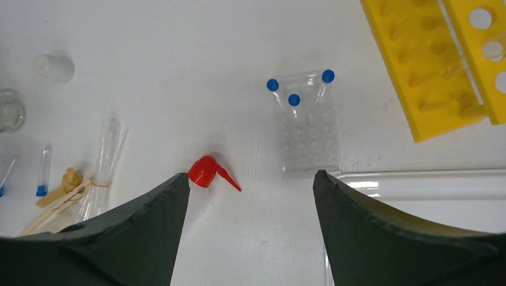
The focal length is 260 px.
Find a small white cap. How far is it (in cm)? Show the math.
Position in the image: (54, 67)
Opposite edges: (52, 81), (55, 54)
Apparent size = √((55 − 52)² + (81 − 54)²) = 27 px
Real size ≈ 4.2 cm
Distance from the camera = focal length × real size / apparent size = 260 × 4.2 / 27 = 40.4 cm
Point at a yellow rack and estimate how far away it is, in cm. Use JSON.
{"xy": [435, 65], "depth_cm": 30.8}
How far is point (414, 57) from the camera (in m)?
0.311
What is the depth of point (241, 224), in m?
0.372
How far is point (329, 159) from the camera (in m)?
0.348
